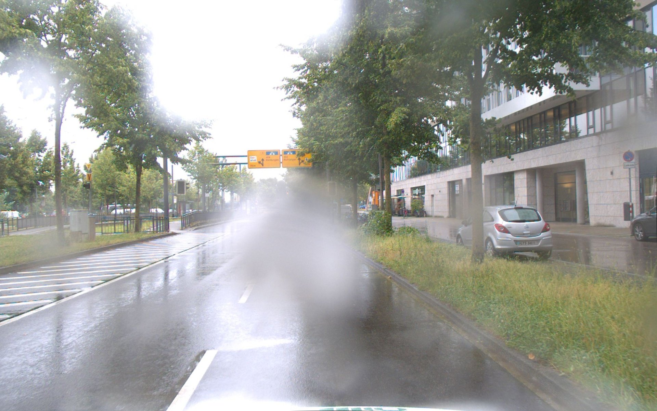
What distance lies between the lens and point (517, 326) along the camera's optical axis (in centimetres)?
599

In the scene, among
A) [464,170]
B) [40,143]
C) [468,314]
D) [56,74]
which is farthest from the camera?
[40,143]

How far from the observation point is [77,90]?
67.7 feet

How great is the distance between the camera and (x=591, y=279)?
802 cm

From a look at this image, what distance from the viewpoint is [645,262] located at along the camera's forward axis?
6.95m

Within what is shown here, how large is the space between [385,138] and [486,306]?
13.9 metres

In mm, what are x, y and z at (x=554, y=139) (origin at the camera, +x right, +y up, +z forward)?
(13980, 3750, 35000)

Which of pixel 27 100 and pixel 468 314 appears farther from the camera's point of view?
pixel 27 100

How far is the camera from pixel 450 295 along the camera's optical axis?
8469 mm

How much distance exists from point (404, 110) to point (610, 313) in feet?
45.6

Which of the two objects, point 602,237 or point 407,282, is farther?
point 602,237

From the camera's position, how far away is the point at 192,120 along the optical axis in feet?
92.0

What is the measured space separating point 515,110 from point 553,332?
31.6 metres

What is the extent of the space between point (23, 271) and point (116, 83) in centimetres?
735

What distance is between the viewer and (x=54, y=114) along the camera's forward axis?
19.9m

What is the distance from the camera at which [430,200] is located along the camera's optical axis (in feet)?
215

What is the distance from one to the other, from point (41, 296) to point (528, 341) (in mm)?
8445

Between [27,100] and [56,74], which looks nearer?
[56,74]

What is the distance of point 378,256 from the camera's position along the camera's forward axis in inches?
607

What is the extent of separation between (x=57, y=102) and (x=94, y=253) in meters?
5.66

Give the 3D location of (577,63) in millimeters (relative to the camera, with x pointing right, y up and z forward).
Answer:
(3998, 2159, 9057)

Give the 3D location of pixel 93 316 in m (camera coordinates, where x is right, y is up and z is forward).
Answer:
(-11.65, -5.30, 26.80)

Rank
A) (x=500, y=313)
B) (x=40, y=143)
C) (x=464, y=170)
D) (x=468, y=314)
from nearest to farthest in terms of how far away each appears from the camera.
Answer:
(x=500, y=313) < (x=468, y=314) < (x=464, y=170) < (x=40, y=143)
